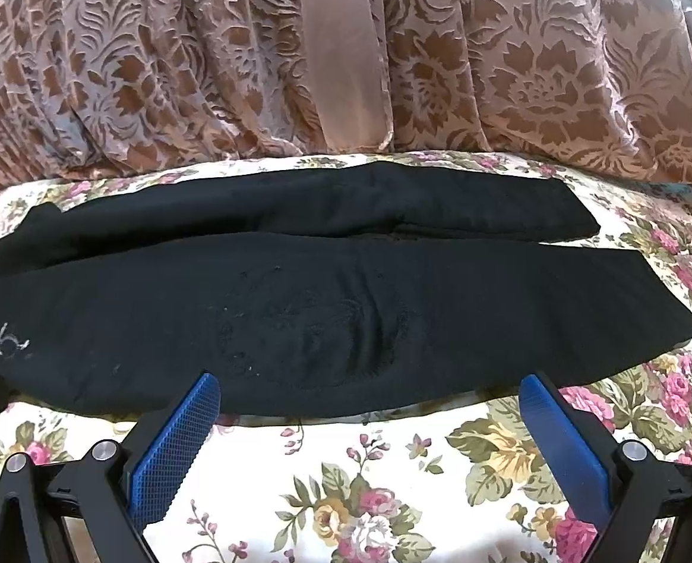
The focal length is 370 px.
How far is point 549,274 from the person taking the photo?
30.0cm

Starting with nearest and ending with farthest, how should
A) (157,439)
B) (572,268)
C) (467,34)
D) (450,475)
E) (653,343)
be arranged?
(157,439) < (450,475) < (653,343) < (572,268) < (467,34)

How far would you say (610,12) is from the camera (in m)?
0.296

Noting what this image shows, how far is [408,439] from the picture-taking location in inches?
7.78

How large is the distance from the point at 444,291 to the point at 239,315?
0.160m

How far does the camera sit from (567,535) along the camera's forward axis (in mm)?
134

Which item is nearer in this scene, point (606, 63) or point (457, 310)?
point (457, 310)

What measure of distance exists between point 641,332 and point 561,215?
181 mm

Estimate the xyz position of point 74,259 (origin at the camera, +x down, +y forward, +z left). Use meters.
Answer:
(-0.022, 0.331, 0.308)

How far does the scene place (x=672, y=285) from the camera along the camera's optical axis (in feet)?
0.960

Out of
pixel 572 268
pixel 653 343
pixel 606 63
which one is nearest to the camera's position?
pixel 653 343

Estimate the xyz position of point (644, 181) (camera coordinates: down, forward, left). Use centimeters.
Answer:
(-16.6, 44.7, -49.9)

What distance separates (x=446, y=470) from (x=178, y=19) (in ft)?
1.966

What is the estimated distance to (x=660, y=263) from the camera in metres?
0.325

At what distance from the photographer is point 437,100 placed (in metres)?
0.510

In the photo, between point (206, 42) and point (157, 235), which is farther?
point (206, 42)

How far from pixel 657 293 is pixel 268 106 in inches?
21.90

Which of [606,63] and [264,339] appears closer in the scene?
[264,339]

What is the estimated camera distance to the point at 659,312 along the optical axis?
252 mm

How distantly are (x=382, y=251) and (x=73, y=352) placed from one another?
0.286 m

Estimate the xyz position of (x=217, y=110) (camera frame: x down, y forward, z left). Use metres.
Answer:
(-0.266, 0.510, 0.208)

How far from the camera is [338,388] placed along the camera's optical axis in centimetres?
21.9

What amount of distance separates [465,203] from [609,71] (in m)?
0.331
